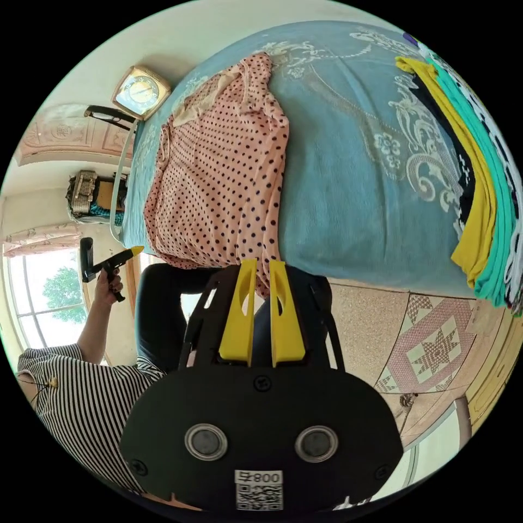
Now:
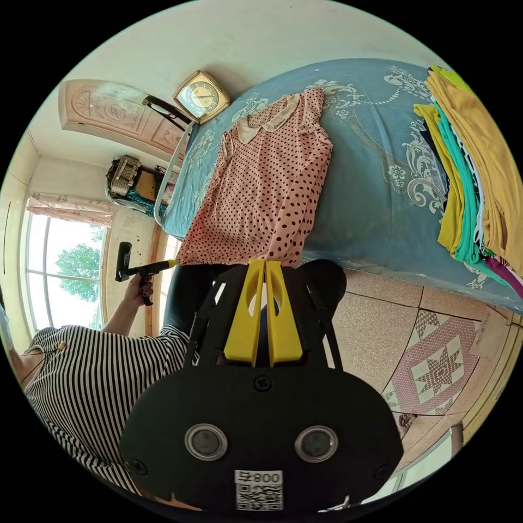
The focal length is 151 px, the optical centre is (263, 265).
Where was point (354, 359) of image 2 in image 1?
[346, 350]
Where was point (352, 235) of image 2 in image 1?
[322, 254]
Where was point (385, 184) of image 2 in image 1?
[371, 165]
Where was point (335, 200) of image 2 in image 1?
[292, 197]
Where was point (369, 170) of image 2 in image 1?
[342, 142]
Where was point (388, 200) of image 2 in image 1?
[378, 192]
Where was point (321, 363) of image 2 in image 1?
on the gripper
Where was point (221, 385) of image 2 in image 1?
on the gripper
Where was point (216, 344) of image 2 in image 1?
on the gripper
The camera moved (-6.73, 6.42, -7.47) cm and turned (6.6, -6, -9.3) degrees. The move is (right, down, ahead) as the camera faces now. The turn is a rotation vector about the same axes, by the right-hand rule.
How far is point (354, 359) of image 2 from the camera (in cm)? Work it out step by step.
Match in image 1: (346, 350)
Lens distortion: too large to triangulate
Estimated depth ≈ 53.9 cm
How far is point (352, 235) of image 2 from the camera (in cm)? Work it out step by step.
Match in image 1: (322, 254)
Lens distortion: too large to triangulate
Estimated depth ≈ 21.6 cm
